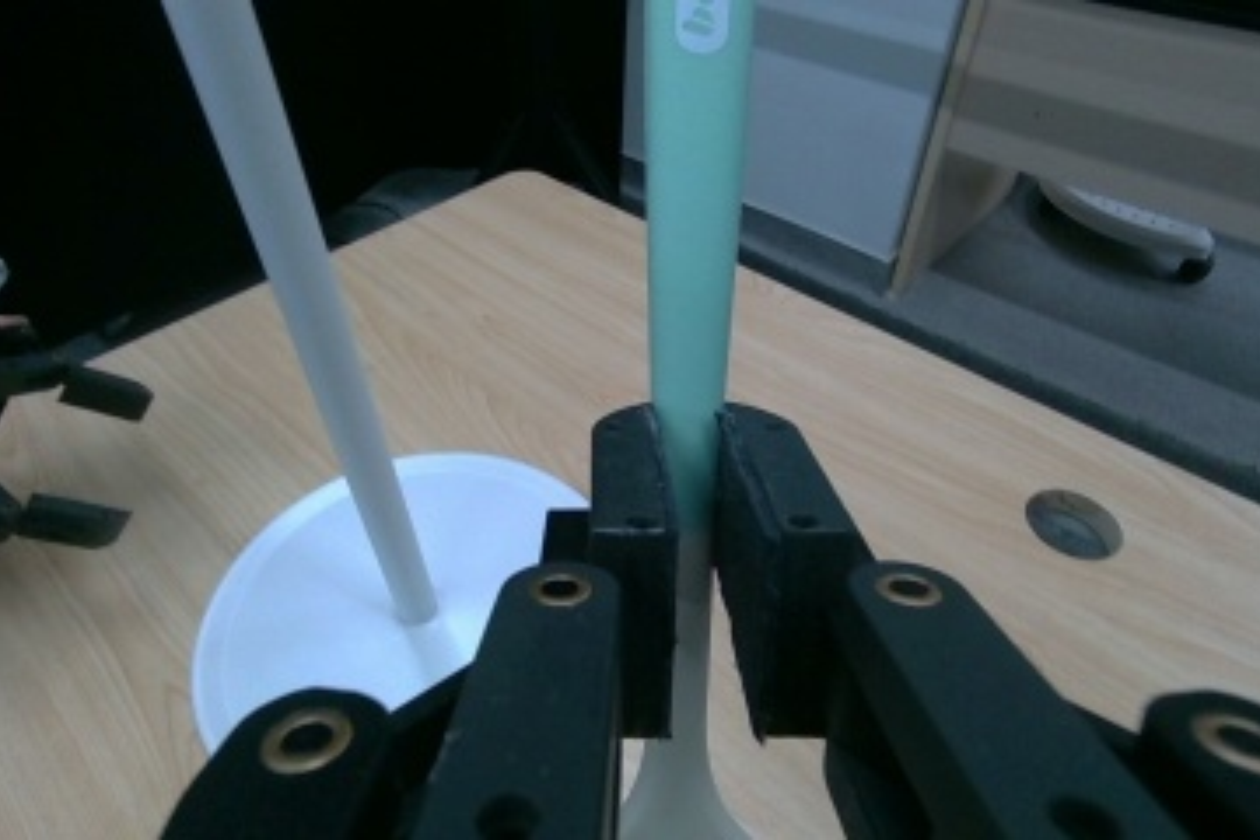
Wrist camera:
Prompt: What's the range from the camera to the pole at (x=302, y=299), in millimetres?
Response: The range from the camera to the pole at (x=302, y=299) is 229 millimetres.

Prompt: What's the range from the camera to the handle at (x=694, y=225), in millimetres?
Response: The range from the camera to the handle at (x=694, y=225) is 87 millimetres.

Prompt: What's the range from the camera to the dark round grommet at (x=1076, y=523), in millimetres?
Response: The range from the camera to the dark round grommet at (x=1076, y=523) is 419 millimetres.

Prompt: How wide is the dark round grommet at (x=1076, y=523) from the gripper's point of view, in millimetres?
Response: From the image, the width of the dark round grommet at (x=1076, y=523) is estimated at 47 millimetres.

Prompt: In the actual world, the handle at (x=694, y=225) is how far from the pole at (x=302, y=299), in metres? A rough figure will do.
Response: The vector from the handle at (x=694, y=225) to the pole at (x=302, y=299) has a length of 0.18 metres.

